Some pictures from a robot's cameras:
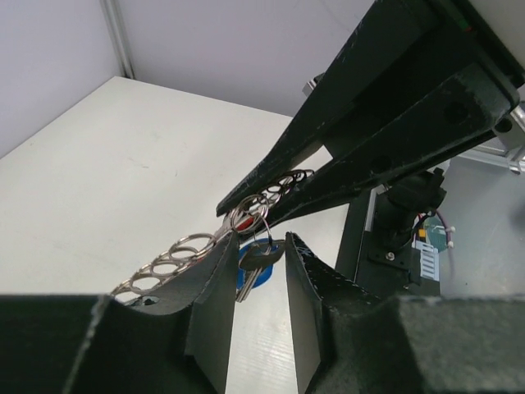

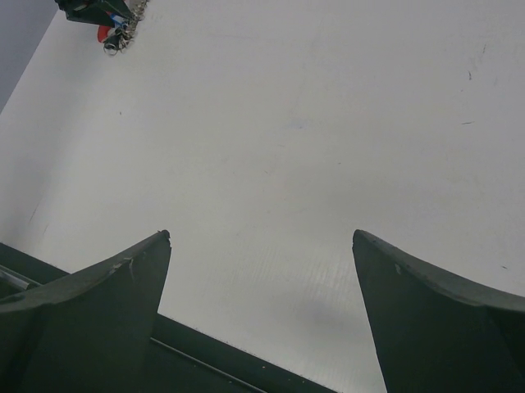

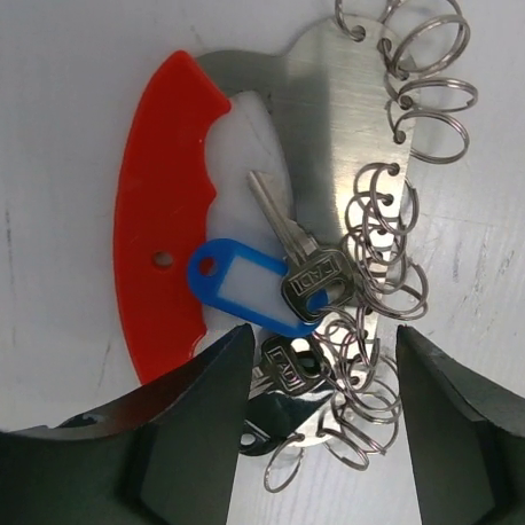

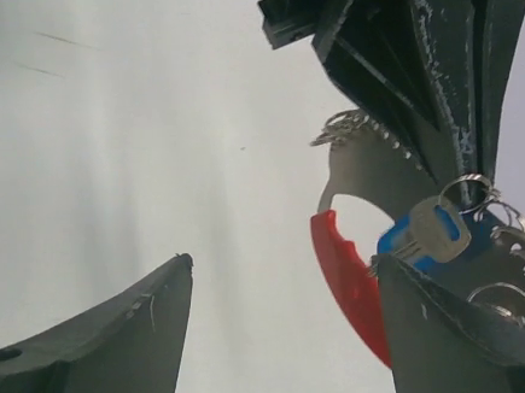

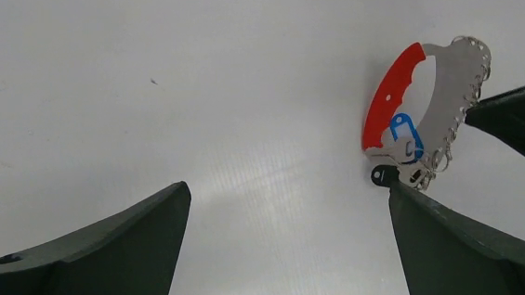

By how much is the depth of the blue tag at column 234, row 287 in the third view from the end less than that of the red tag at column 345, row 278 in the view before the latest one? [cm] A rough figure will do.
10 cm.
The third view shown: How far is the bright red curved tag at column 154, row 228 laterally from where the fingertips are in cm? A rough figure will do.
Left: 5 cm.
